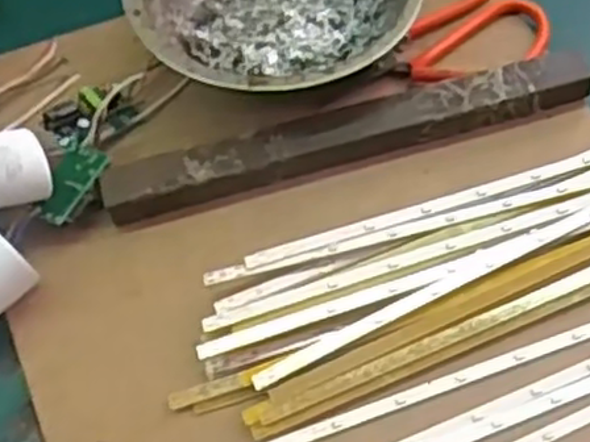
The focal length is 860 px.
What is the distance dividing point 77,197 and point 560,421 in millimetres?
212

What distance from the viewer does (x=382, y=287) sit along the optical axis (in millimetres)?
339

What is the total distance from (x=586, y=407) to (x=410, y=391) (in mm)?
69

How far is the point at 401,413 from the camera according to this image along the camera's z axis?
321 millimetres

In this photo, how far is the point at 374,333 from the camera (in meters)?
0.329

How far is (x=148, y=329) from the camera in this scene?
0.354 m

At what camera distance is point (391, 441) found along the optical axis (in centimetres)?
31.6

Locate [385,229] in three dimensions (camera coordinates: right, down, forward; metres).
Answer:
(0.038, 0.004, 0.356)

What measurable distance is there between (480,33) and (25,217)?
217 mm

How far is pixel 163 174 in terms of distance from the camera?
370 mm

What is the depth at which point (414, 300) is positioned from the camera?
33.3 cm

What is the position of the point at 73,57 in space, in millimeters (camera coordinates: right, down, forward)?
(-98, -75, 424)

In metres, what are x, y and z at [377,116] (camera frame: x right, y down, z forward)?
(0.037, -0.045, 0.375)

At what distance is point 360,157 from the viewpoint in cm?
37.8

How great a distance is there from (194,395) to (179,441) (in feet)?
0.057

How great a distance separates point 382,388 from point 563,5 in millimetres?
224

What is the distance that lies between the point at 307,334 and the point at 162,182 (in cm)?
8.9

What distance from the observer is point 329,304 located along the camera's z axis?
0.337 metres
